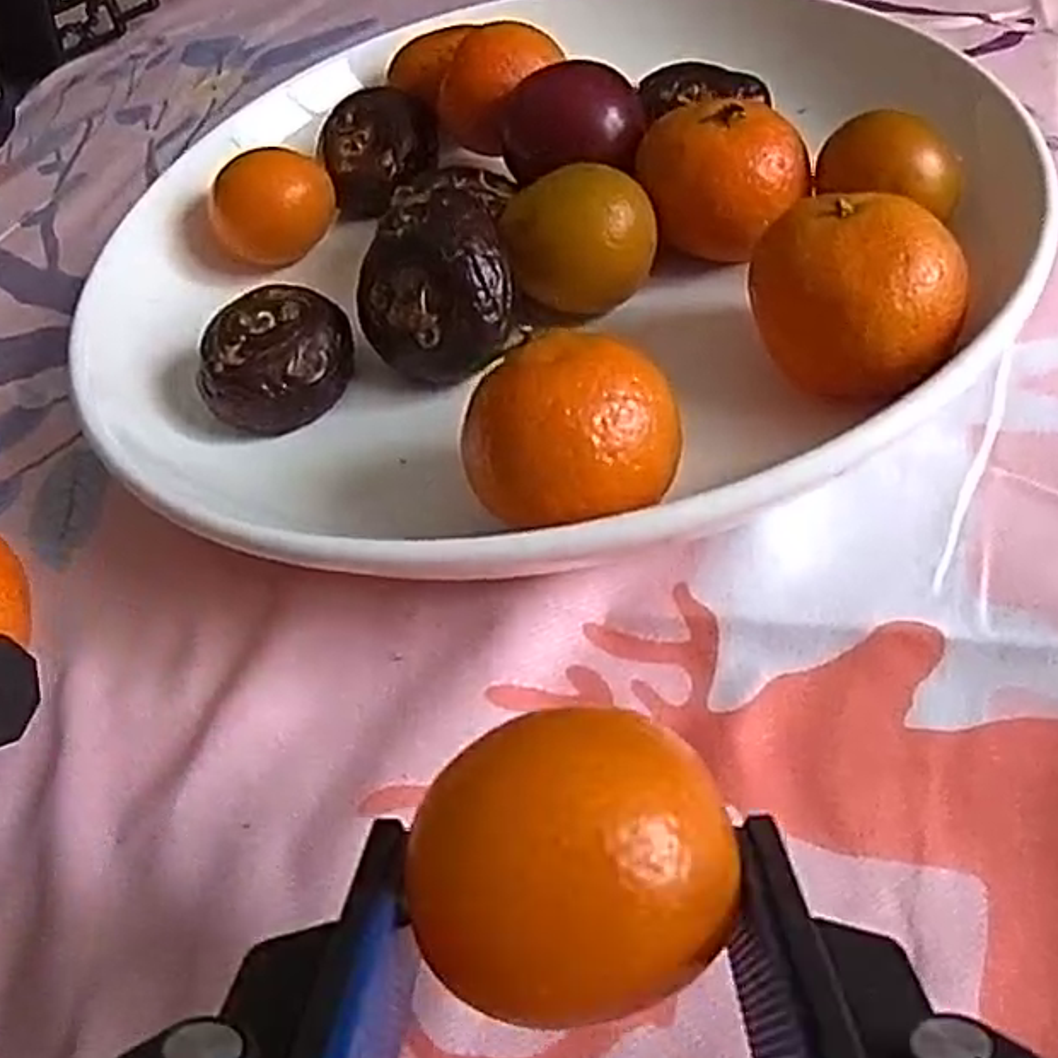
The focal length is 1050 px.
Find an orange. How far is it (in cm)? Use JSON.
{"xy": [572, 852], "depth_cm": 10.0}
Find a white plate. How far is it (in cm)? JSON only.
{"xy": [362, 490], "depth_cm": 22.3}
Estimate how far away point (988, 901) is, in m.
0.151
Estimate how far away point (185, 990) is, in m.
0.167
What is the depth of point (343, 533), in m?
0.215
